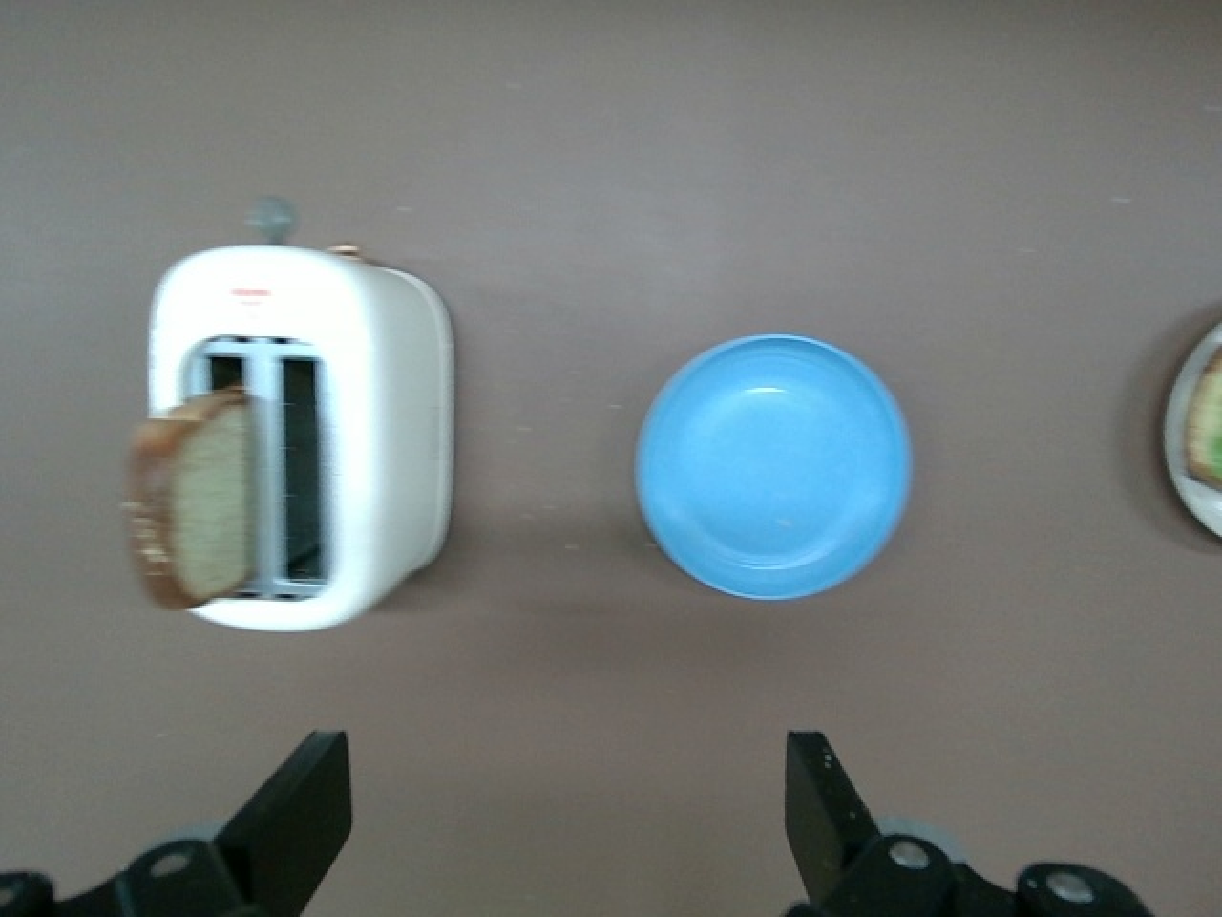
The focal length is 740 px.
Q1. Horizontally in the image, is the plate at (774,457) on the left or the right of the slice?
A1. right

Q2. In camera depth, does carrying the slice to the plate at (774,457) take it farther from the lens or closer to the lens?
A2. farther

Q3. At a 100 mm opening, is the plate at (774,457) too wide for the gripper fingers? (yes/no)
A3. Yes.

